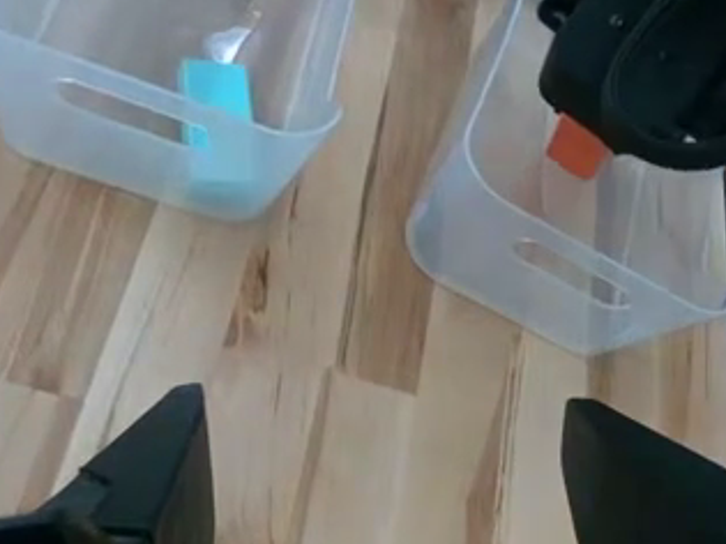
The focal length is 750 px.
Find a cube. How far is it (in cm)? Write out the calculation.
Location: (572, 148)
Edges: (554, 133), (600, 168)
Apparent size = sqrt((600 - 554)**2 + (168 - 133)**2) = 58 px
True size ~ 3.4 cm
Depth = focal length * true size / apparent size = 750 * 3.4 / 58 = 44.0 cm
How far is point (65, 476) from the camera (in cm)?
27.1
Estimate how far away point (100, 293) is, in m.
0.302
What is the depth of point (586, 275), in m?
0.344
